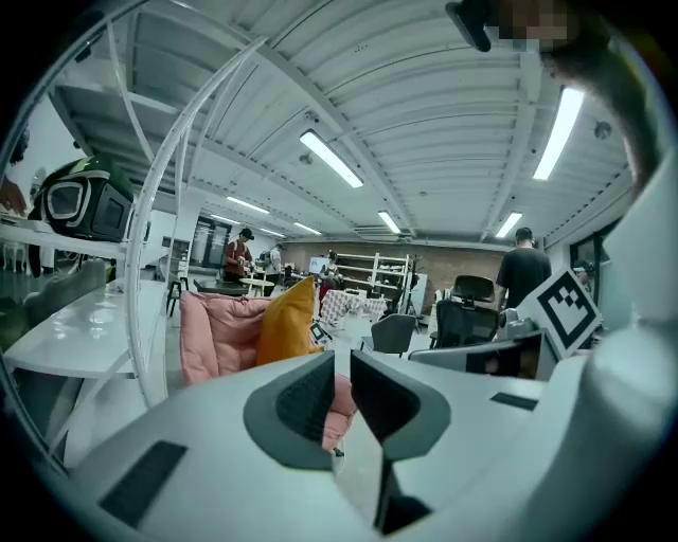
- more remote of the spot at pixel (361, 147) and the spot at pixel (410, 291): spot at pixel (410, 291)
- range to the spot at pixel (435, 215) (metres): 3.38
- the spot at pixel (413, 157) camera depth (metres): 1.85
